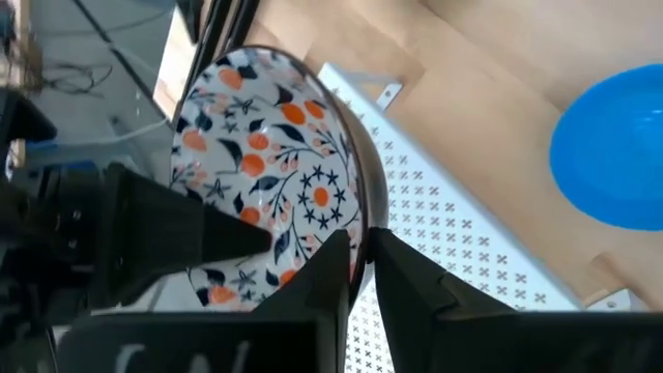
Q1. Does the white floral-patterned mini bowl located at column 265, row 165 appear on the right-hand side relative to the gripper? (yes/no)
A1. No

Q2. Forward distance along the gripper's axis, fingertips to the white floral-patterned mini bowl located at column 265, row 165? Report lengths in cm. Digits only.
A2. 7.4

